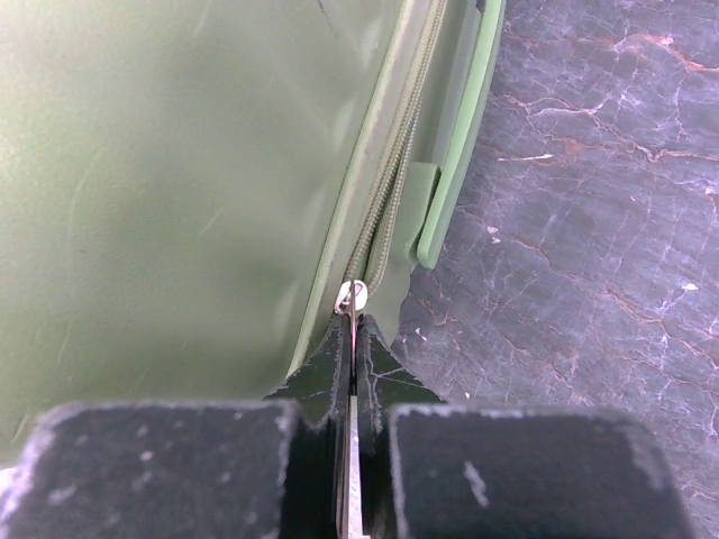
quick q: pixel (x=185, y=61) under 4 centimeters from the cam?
No.
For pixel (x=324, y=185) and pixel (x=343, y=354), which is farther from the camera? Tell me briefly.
Out of pixel (x=324, y=185) and pixel (x=343, y=354), the one further from the camera is pixel (x=324, y=185).
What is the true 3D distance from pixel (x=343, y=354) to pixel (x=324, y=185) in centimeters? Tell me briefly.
The real-world distance between pixel (x=343, y=354) and pixel (x=324, y=185) is approximately 6 centimeters.
